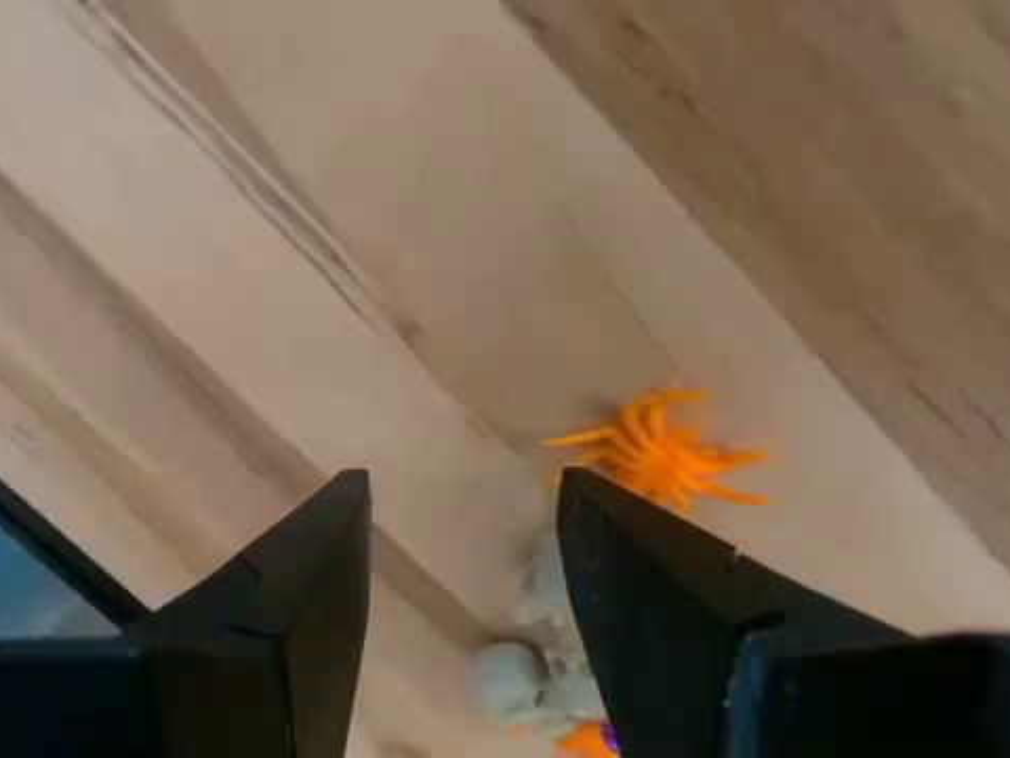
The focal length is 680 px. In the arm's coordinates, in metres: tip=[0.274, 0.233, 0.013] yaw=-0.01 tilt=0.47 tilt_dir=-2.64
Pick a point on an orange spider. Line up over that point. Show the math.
Orange spider: at (663, 447)
Spot straight below the gripper: (508, 433)
Error right in the image ≈ 0.026 m
Error up in the image ≈ 0.005 m (measured parallel to the ground, though from here the point appears below the landing spot)
Image right, in the arm's axes = (cos(yaw), sin(yaw)) = (cos(-0.01), sin(-0.01)) = (1.000, -0.010)
Image up, in the arm's axes = (-sin(yaw), cos(yaw)) = (0.010, 1.000)
Move = error right × image right + error up × image up = 0.026 × (1.000, -0.010) + 0.005 × (0.010, 1.000) = (0.026, 0.005) m
New position = tip + move = (0.274, 0.233) + (0.026, 0.005) = (0.300, 0.238) m
Length of the move = √(0.026² + 0.005²) = 0.026 m
Lined up to begin with (within 0.02 m)? 0.026 ≥ 0.02, so no
